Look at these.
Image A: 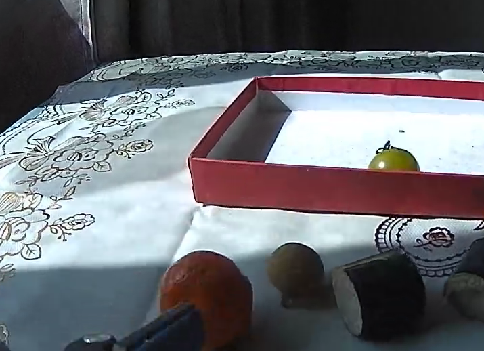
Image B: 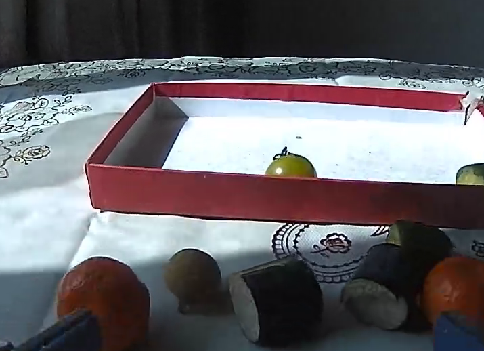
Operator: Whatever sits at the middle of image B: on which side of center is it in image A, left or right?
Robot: Right
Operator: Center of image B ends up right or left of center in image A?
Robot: Right
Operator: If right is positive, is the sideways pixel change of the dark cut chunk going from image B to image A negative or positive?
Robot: Positive
